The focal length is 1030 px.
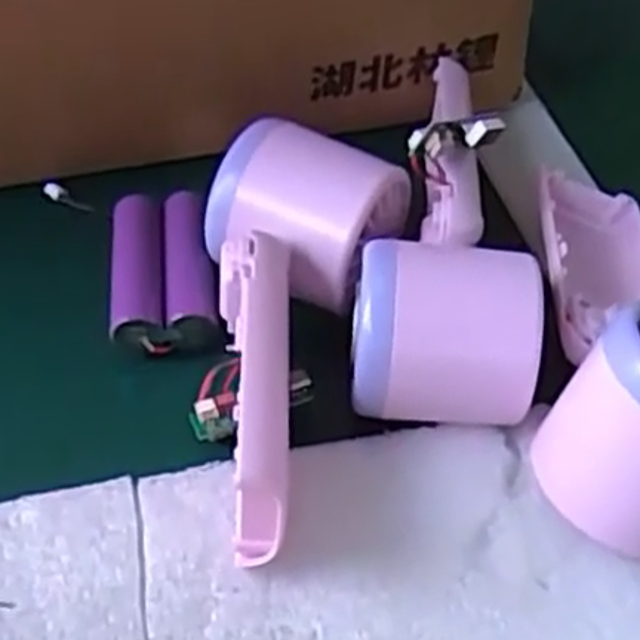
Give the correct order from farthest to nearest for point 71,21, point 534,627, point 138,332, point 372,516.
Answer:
point 71,21
point 138,332
point 372,516
point 534,627

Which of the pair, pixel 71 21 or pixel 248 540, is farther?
pixel 71 21

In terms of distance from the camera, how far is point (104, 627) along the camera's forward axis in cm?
27.6

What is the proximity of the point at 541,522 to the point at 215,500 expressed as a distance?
9.7cm

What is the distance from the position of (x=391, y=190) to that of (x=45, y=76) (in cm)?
14.8

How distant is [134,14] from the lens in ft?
1.305

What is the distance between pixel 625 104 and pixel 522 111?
2.645 ft

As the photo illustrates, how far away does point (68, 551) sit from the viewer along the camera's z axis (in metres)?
0.291

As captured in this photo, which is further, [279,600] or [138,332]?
[138,332]

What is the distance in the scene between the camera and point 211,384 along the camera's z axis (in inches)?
13.20

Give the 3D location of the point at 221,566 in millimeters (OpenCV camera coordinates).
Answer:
(-28, 69, 287)

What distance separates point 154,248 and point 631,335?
18.0cm

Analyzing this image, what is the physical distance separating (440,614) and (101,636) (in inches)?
3.64

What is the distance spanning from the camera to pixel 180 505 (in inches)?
12.01

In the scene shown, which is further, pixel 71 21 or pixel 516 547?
pixel 71 21

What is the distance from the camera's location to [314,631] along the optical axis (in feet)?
0.910

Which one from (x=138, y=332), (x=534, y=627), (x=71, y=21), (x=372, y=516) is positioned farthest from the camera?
(x=71, y=21)

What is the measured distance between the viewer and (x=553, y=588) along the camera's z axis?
0.281 meters

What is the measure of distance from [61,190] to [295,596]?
205 millimetres

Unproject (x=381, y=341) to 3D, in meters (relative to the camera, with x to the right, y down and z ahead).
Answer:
(0.019, 0.007, 0.323)

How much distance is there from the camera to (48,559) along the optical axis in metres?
0.289

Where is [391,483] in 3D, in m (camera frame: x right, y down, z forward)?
(0.022, 0.050, 0.312)

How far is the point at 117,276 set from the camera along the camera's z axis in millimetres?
384
